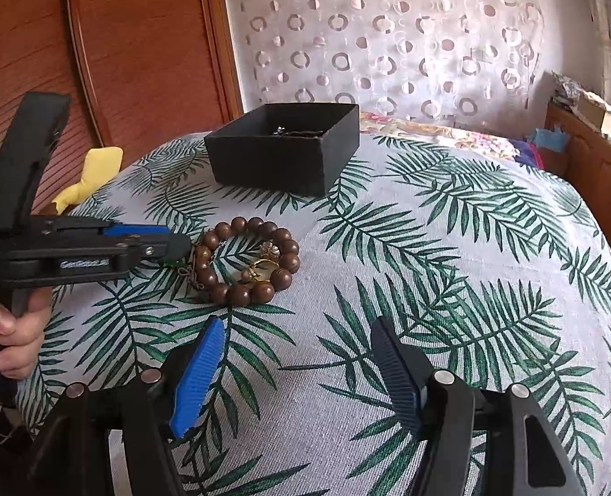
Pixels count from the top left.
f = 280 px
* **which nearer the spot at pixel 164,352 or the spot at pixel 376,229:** the spot at pixel 164,352
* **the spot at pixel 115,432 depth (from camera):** 0.101 m
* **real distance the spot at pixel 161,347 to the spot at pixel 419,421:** 0.147 m
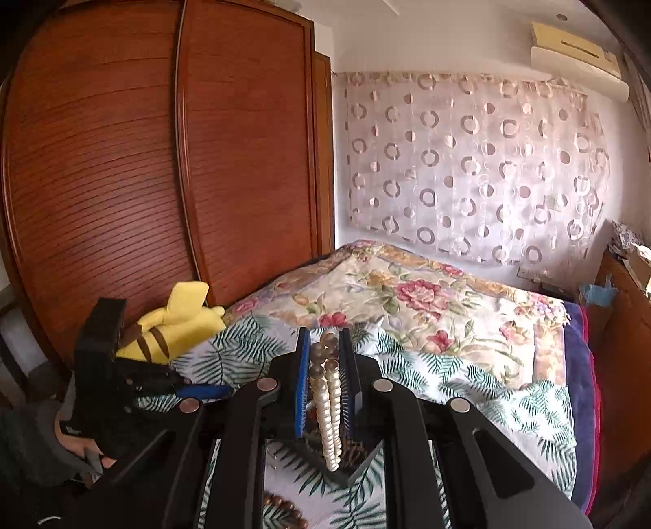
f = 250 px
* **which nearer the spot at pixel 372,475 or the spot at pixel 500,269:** the spot at pixel 372,475
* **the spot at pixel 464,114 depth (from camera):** 1.356 m
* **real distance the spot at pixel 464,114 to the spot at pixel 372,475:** 2.057 m
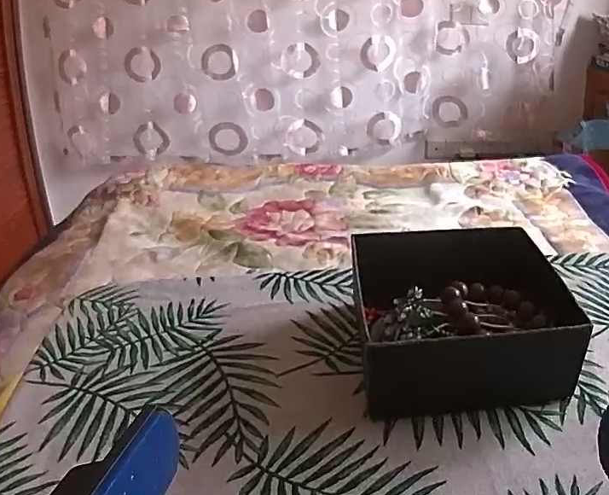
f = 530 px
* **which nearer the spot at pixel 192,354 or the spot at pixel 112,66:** the spot at pixel 192,354
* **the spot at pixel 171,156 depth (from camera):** 2.187 m
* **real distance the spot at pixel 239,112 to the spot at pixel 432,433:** 1.988 m
